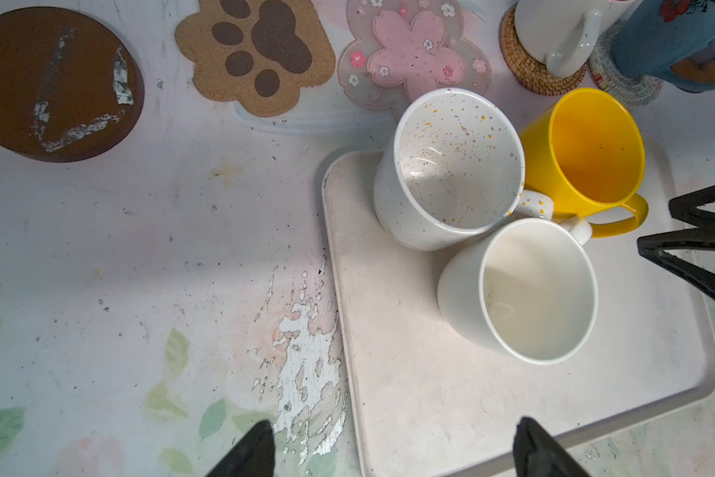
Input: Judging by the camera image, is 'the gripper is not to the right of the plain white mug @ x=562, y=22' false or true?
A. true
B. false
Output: A
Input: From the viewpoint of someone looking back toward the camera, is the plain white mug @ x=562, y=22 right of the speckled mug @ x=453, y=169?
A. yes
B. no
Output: B
